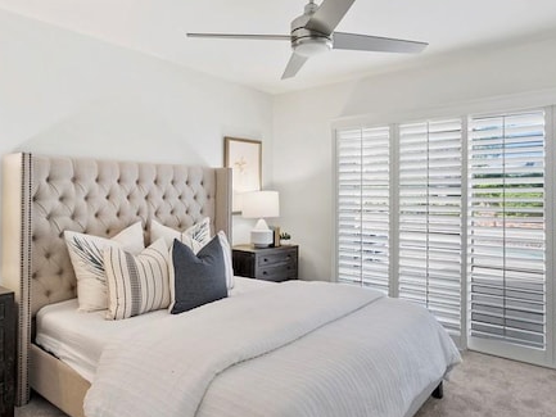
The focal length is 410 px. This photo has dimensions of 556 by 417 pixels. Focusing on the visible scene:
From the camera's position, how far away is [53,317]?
2521 mm

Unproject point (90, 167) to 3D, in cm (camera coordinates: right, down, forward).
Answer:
(-137, -30, 306)

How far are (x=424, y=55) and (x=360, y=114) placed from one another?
0.84 meters

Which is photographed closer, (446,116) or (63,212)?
(63,212)

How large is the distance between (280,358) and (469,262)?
231 centimetres

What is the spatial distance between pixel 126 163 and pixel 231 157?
1.28 m

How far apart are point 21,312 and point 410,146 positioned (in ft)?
10.6

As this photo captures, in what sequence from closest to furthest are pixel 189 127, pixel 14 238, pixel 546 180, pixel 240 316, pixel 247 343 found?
pixel 247 343
pixel 240 316
pixel 14 238
pixel 546 180
pixel 189 127

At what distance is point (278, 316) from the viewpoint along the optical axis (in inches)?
84.4

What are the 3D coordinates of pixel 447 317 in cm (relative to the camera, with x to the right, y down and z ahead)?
(145, 93, 353)

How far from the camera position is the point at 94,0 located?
257 cm

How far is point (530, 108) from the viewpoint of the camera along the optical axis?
3.13 meters

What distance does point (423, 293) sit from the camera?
144 inches

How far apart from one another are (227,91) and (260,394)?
3.42 meters

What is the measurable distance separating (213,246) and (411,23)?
6.80ft

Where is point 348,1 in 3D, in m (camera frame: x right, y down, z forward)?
(0.31, -0.91, 1.81)

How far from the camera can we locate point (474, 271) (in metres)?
3.39

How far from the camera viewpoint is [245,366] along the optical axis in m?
1.69

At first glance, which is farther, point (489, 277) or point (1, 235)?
point (489, 277)

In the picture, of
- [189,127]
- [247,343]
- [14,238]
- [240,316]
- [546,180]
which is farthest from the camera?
[189,127]

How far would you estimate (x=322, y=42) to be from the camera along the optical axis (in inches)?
81.5

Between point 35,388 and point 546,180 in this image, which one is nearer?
point 35,388

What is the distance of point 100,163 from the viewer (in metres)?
3.14
